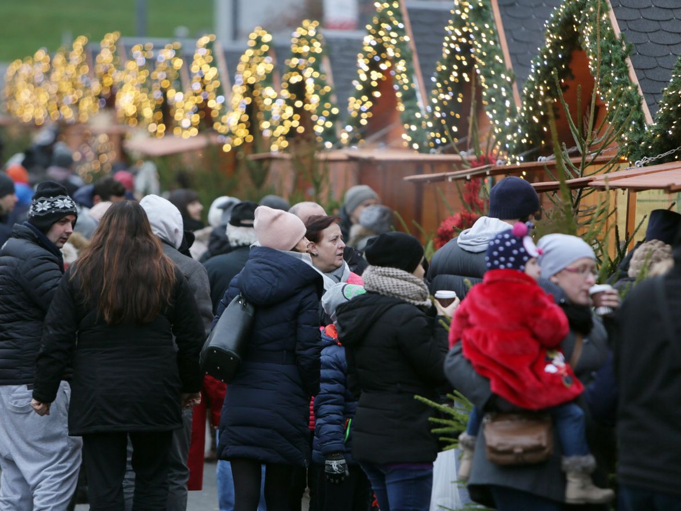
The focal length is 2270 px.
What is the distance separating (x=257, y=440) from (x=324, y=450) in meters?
0.35

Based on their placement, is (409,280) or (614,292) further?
(409,280)

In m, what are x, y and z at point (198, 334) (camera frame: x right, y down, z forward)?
(-0.76, 0.43, 12.25)

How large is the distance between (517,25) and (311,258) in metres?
9.72

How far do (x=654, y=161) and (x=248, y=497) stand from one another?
4470mm

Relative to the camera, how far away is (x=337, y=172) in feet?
112

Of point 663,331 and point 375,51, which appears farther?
point 375,51

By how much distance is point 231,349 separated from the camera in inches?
453

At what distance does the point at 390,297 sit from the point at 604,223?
5.43 feet

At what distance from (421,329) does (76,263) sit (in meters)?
2.32

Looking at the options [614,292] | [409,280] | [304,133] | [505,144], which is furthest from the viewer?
[304,133]

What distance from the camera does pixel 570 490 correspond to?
838cm

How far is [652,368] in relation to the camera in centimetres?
760

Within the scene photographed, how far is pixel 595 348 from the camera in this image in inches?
339

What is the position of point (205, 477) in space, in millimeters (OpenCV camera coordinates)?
(-1088, 1782, 18303)

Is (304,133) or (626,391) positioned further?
(304,133)

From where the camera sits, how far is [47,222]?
1327cm

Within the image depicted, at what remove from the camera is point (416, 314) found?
10.5m

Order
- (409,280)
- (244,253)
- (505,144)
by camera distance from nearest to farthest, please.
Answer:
1. (409,280)
2. (244,253)
3. (505,144)

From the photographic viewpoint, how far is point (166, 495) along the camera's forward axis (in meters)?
12.2

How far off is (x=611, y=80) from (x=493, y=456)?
864 centimetres

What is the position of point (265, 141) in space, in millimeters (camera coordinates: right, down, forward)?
(-1170, -1773, 35538)

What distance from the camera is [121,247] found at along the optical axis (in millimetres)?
11725
